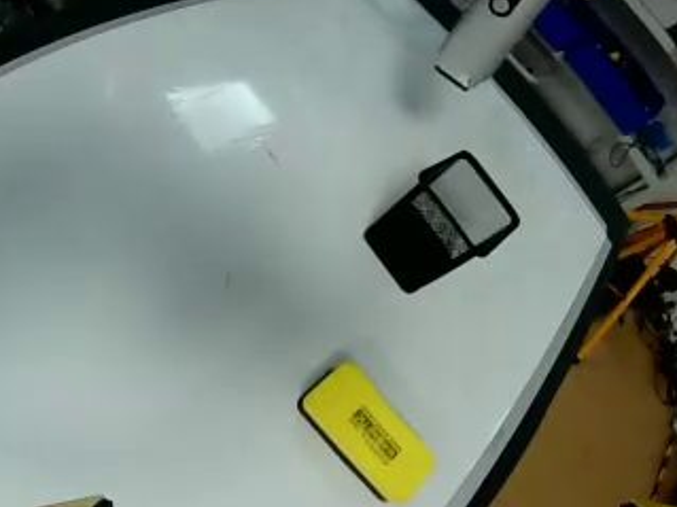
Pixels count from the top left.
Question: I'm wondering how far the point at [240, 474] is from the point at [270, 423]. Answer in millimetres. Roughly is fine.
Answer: 43

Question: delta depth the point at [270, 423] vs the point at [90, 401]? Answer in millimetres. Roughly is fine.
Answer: 46

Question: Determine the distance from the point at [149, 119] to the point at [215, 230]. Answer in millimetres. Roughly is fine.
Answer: 126

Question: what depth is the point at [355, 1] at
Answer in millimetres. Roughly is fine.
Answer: 582

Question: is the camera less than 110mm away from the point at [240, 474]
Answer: Nope.

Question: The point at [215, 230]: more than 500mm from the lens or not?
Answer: Nope.

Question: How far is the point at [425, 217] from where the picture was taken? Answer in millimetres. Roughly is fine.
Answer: 341

